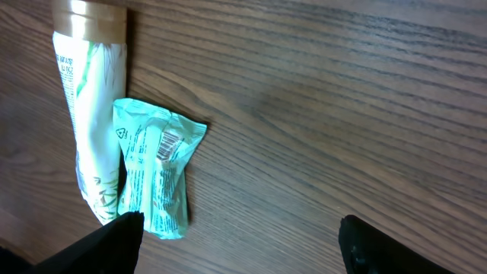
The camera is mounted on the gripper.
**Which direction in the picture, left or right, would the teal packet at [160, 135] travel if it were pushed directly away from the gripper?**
left

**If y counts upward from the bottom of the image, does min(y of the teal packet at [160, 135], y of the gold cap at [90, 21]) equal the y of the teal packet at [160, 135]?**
yes

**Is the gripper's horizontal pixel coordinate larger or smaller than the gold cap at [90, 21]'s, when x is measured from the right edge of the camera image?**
smaller

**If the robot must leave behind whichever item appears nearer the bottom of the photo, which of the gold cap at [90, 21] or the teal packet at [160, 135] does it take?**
the gold cap

